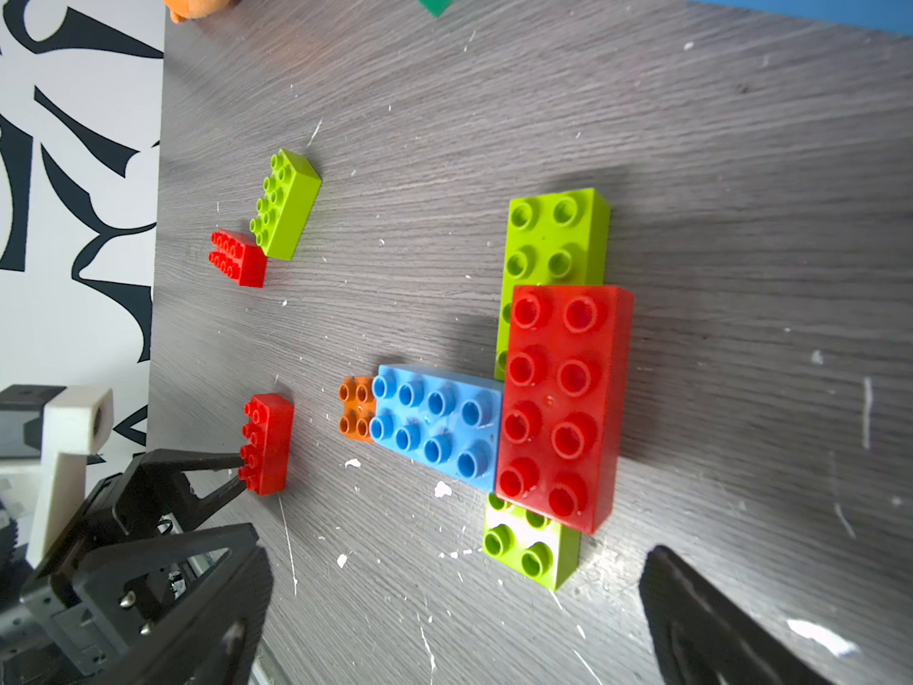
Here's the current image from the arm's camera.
To increase the gap between the red brick at x=564, y=402 and the orange-brown square brick at x=358, y=416 by moving only the red brick at x=564, y=402, do I sweep it right or left in the image?
A: left
B: right
-> B: right
A mislabeled point sits on the orange-brown square brick at x=358, y=416 although it was supposed to mark the lime green brick at x=558, y=236. Is the mistake an offset to the right or left?
A: left
B: right
-> A: left
To crop the red brick at x=564, y=402 out of the photo while keeping the lime green brick at x=558, y=236, which edge should you trim from: bottom or top?
A: top
B: bottom
-> B: bottom
If the image were displayed upside down on a monitor, which of the orange-brown square brick at x=358, y=416 or the lime green brick at x=558, y=236 would a viewer see further up the screen?
A: the orange-brown square brick
B: the lime green brick
-> A: the orange-brown square brick
